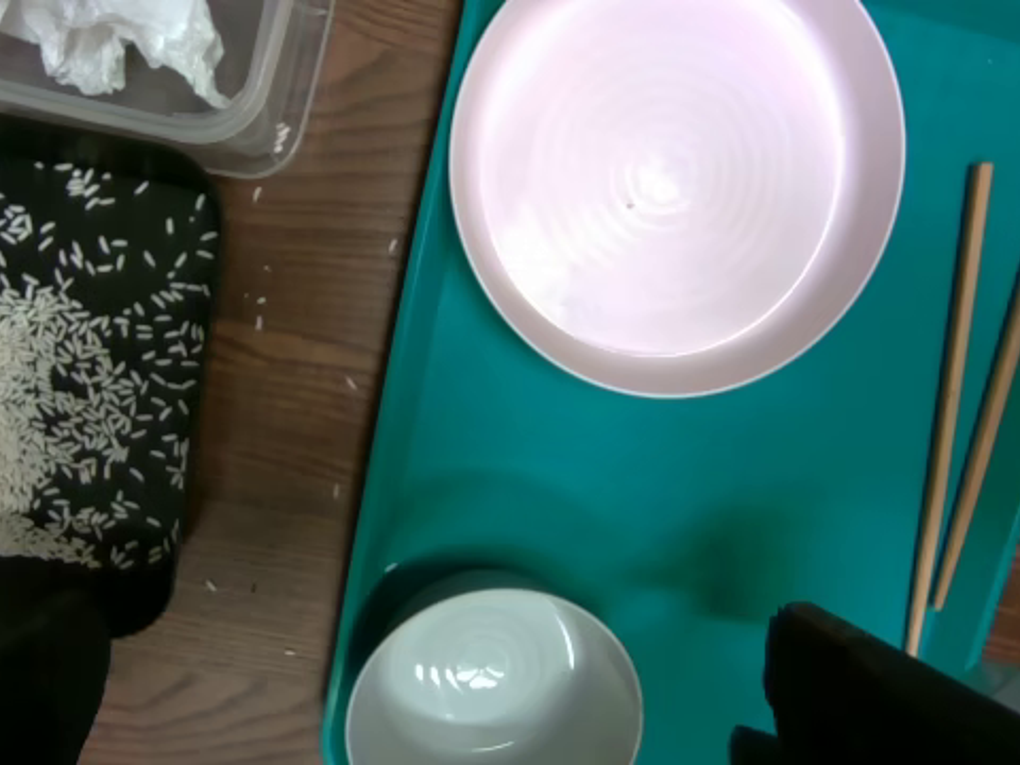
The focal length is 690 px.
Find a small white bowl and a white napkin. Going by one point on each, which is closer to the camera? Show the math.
Small white bowl: pixel (496, 681), depth ≈ 32.1 cm
White napkin: pixel (86, 52), depth ≈ 24.3 cm
Comparison: 24.3 < 32.1
Closer: white napkin
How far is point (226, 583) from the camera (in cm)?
30.7
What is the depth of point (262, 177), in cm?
28.2
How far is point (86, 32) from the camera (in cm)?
24.2
